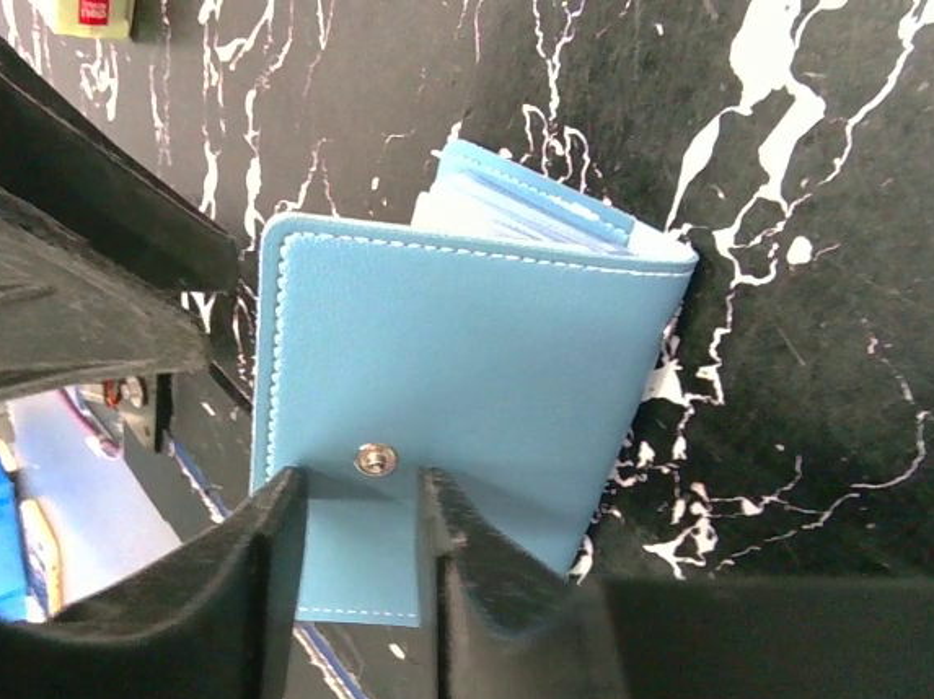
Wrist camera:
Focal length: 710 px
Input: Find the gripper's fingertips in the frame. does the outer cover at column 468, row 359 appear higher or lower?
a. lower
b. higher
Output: b
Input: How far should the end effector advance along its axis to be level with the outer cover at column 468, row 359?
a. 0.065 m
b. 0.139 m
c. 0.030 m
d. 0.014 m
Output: d
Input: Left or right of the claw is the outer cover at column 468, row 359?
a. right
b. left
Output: a
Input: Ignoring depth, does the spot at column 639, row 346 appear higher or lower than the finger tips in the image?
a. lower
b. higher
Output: b
